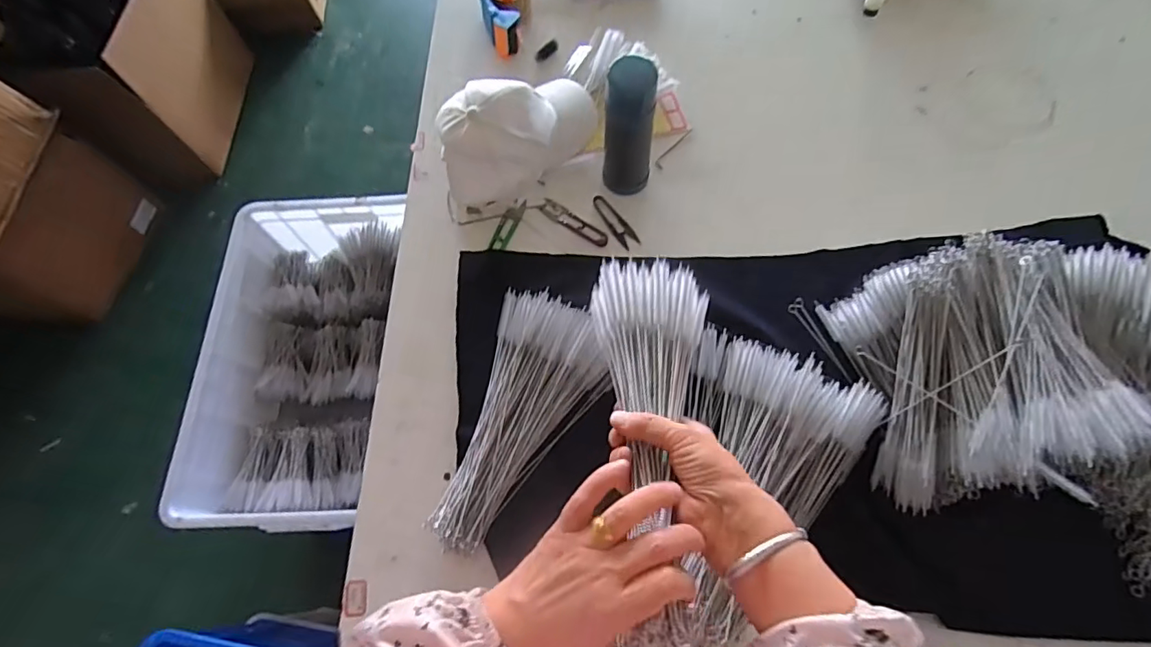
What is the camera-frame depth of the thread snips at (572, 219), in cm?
79.7
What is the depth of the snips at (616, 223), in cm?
79.1
